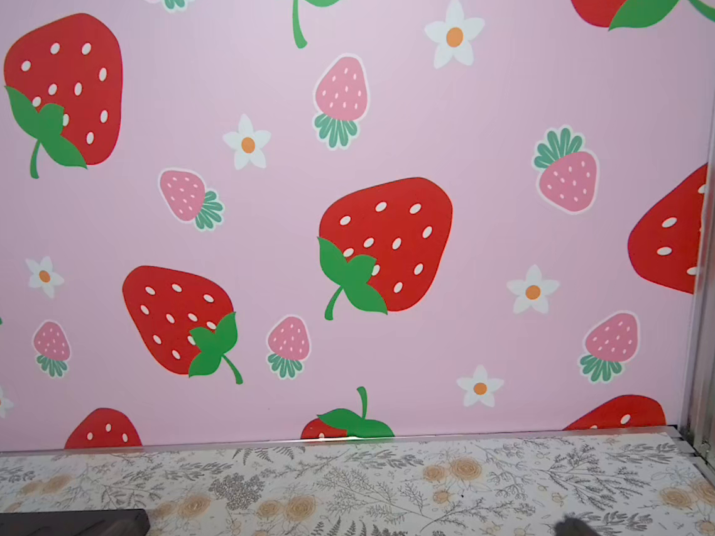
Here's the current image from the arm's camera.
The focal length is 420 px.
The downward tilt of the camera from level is 14°.
